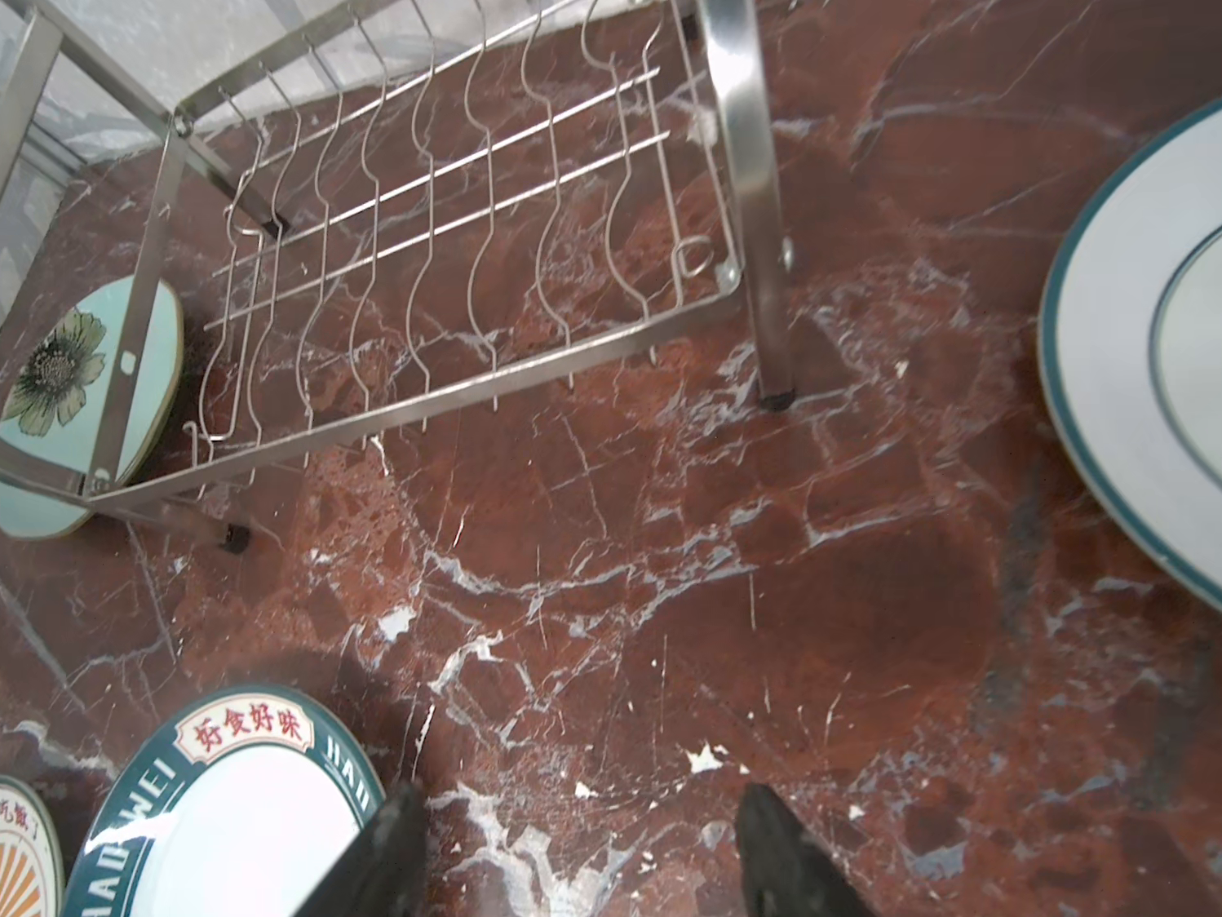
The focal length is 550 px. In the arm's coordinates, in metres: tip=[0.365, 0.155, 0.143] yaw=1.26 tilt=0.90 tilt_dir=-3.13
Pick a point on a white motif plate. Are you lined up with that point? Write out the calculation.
White motif plate: at (1211, 287)
Going straight down, the gripper lands at: (698, 760)
Offset right in the image ~ 0.192 m
Offset up in the image ~ 0.145 m
Image right, in the arm's axes = (cos(yaw), sin(yaw)) = (cos(1.26), sin(1.26)) = (0.306, 0.952)
Image up, in the arm's axes = (-sin(yaw), cos(yaw)) = (-0.952, 0.306)
Move = offset right * image right + offset up * image up = 0.192 * (0.306, 0.952) + 0.145 * (-0.952, 0.306) = (-0.079, 0.227) m
Goal = tip + move = (0.365, 0.155) + (-0.079, 0.227) = (0.286, 0.382) m
Length of the move = sqrt((-0.079)**2 + 0.227**2) = 0.240 m
Lined up (within 0.02 m)? 0.240 >= 0.02, so no
